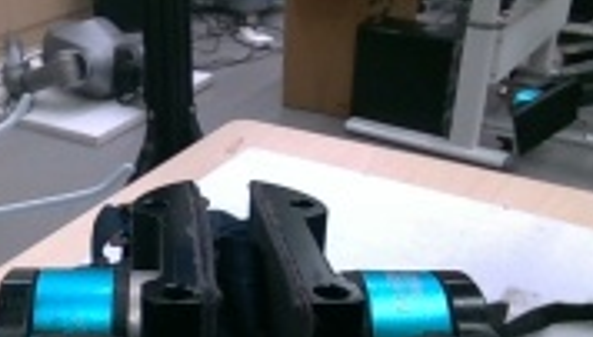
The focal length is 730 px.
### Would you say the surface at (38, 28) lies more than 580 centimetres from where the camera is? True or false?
false

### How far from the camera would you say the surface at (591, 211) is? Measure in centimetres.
Roughly 68.9 centimetres.

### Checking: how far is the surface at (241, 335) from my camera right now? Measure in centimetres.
Approximately 9.6 centimetres.

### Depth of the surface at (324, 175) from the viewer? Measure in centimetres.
71.3 centimetres from the camera.

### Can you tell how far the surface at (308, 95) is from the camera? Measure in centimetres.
Somewhere near 255.4 centimetres.

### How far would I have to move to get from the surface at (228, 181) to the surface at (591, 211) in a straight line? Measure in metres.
roughly 0.319 metres

